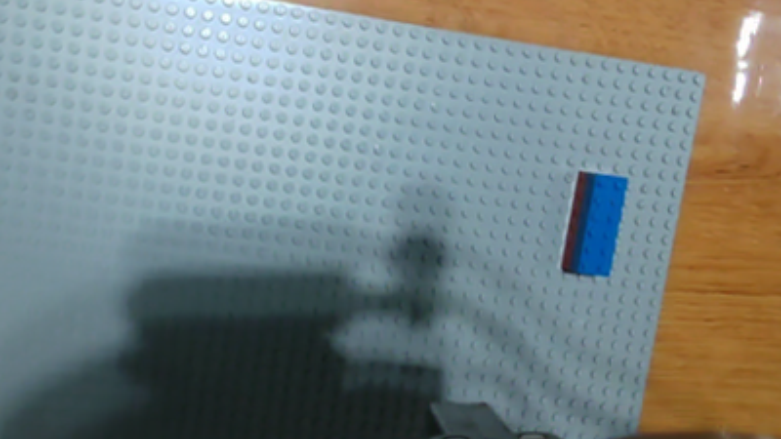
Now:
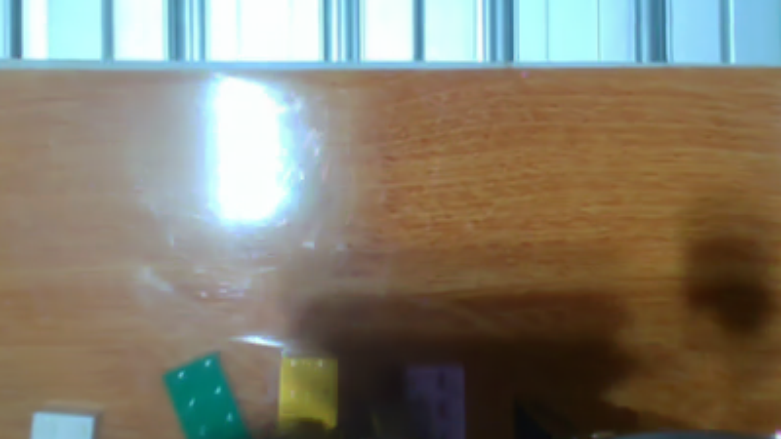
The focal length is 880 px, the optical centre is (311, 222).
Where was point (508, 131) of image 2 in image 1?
out of view
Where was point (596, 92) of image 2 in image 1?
out of view
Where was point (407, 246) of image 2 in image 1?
out of view
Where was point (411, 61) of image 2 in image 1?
out of view
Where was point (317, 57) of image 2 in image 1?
out of view
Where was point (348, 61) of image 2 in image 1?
out of view
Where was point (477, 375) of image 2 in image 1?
out of view
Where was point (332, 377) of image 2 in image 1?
out of view
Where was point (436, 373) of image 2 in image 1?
out of view
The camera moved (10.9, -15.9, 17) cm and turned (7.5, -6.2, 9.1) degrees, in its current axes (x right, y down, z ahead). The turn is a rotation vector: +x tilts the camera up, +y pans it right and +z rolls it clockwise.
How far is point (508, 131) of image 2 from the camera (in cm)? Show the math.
In image 1: out of view, so can't triangulate
Depth ≈ 25.7 cm
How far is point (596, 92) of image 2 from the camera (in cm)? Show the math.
In image 1: out of view, so can't triangulate
Depth ≈ 25.9 cm
